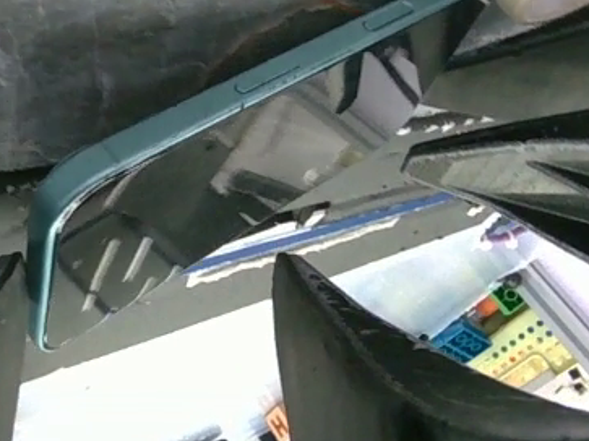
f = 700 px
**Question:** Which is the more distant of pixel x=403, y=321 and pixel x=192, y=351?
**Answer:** That's pixel x=403, y=321.

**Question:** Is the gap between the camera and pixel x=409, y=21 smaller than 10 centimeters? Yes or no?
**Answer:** No.

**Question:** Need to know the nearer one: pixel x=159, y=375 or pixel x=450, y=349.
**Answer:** I'd say pixel x=159, y=375.

